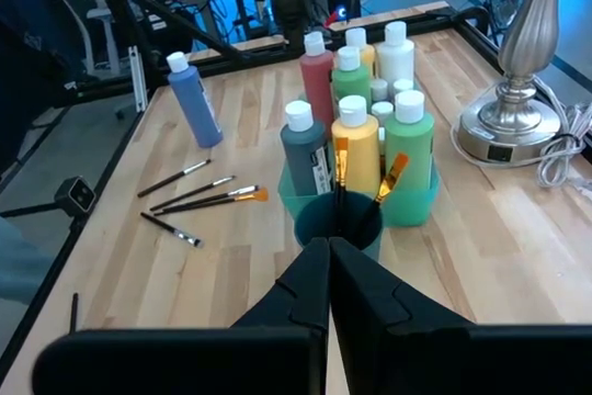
If the yellow bottle at x=354, y=34 were pushed directly away from the blue paint bottle at x=184, y=77, would it move to the right or left in the image? Format: JSON

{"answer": "right"}

If someone named the wrong side of the blue paint bottle at x=184, y=77 for the red bottle at x=318, y=58 from the camera's view, which side would the error say: right or left? Format: JSON

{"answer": "left"}

